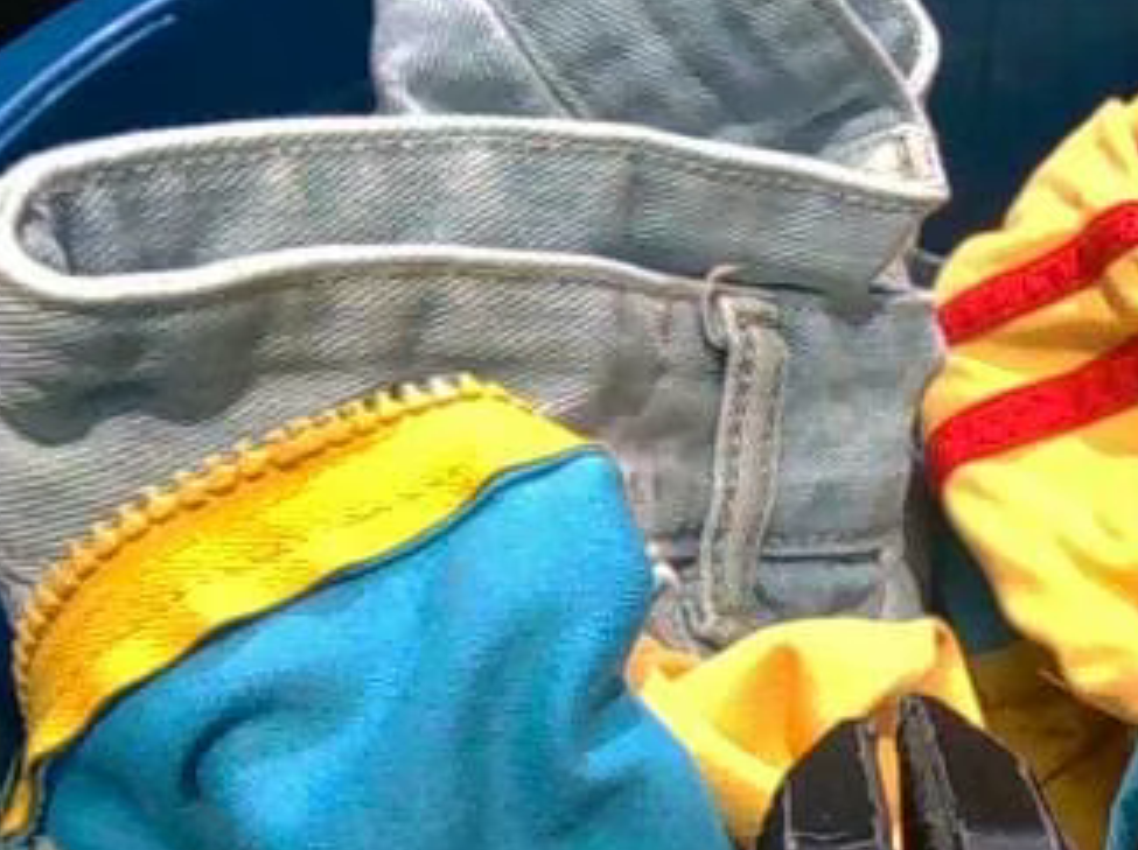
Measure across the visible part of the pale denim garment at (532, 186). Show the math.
Physical size ≈ 12.4 cm
Endpoints: (39, 156), (927, 210)
Apparent size = √((927 − 39)² + (210 − 156)²) = 890 px
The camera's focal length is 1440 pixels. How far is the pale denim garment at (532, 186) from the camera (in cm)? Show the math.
Depth = focal length × physical size ÷ apparent size = 1440 × 12.4 ÷ 890 = 20.1 cm
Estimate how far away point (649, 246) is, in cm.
20.4
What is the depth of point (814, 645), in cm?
16.7
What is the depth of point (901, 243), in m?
0.222
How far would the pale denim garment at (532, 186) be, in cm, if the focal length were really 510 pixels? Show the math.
Depth = focal length × physical size ÷ apparent size = 510 × 12.4 ÷ 890 = 7.1 cm
